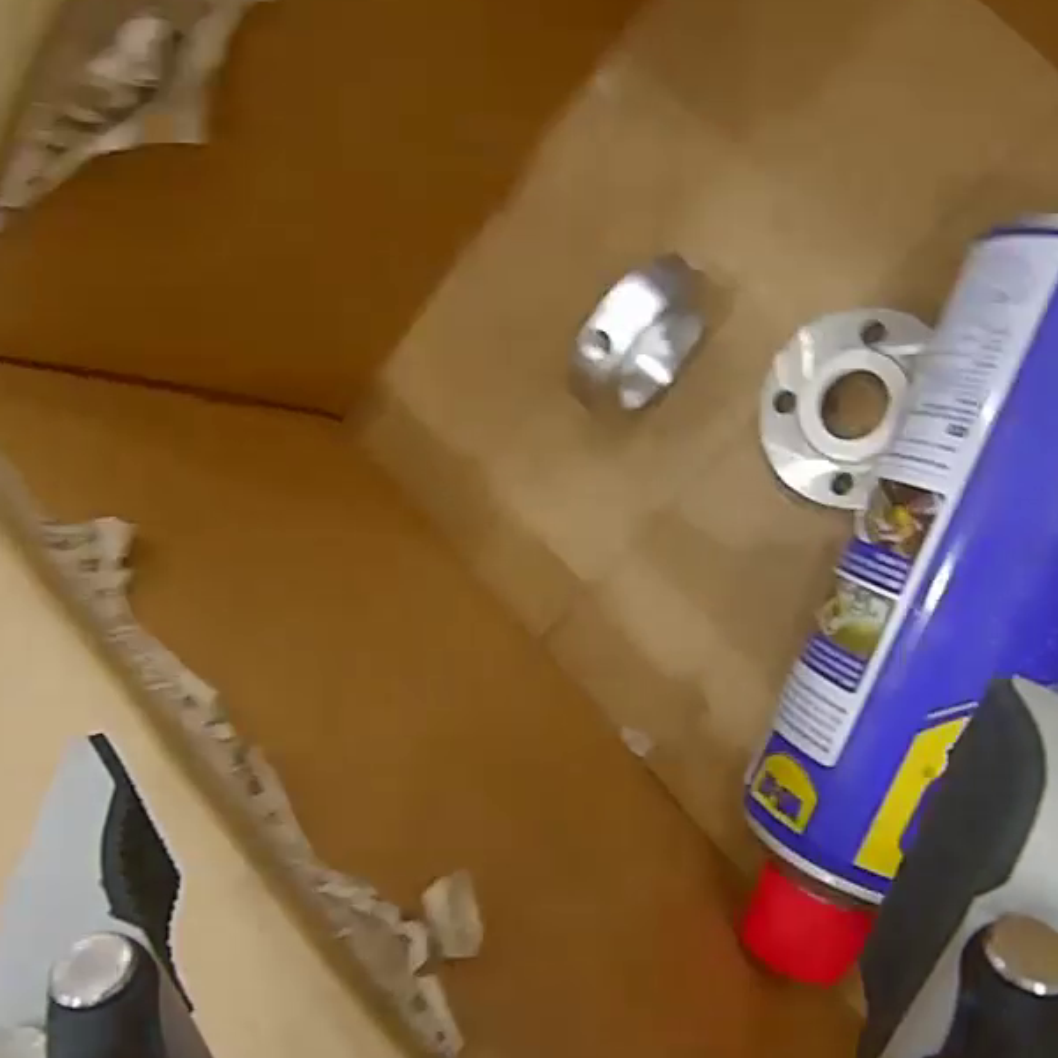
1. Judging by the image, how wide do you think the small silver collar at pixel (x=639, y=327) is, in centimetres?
3.2
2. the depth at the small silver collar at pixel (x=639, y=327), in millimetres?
253
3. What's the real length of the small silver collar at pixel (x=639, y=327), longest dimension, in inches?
1.9
